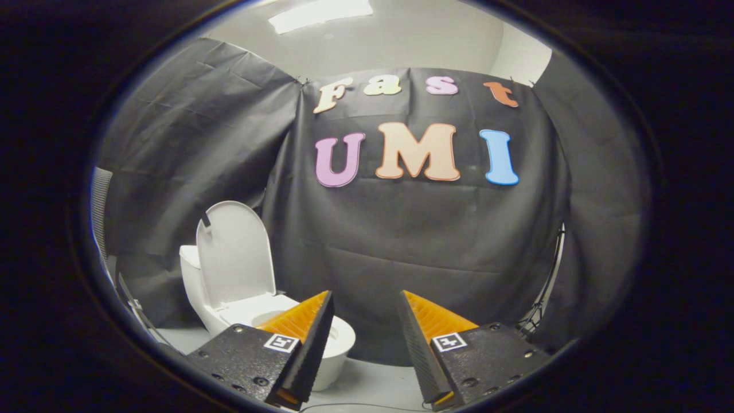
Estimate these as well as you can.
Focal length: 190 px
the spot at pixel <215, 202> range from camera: 0.621 m.
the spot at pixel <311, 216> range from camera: 0.791 m.
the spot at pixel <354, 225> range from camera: 0.722 m.
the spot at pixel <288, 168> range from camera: 0.917 m.
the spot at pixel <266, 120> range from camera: 0.882 m.
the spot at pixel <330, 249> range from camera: 0.726 m.
